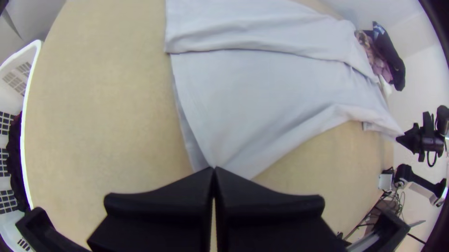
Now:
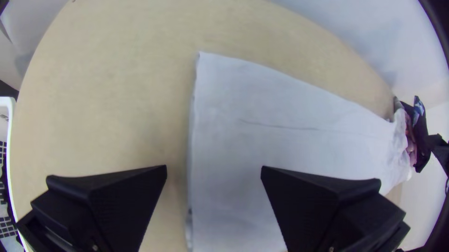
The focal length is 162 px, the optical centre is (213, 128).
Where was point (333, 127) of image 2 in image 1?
[265, 13]
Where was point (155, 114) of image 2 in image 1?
[150, 6]
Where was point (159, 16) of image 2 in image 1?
out of view
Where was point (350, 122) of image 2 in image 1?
[284, 15]
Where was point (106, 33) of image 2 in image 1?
out of view
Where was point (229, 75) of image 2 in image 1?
out of view
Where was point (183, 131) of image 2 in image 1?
[164, 9]
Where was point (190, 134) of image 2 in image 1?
[167, 10]
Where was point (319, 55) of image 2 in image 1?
out of view
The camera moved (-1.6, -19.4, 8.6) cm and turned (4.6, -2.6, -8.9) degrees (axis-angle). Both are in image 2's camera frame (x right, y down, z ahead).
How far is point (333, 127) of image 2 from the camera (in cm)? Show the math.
In image 1: (265, 13)
Lens distortion: too large to triangulate
Depth by eye ≈ 18.0 cm
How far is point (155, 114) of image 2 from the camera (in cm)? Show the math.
In image 1: (150, 6)
Lens distortion: too large to triangulate
Depth by eye ≈ 13.5 cm
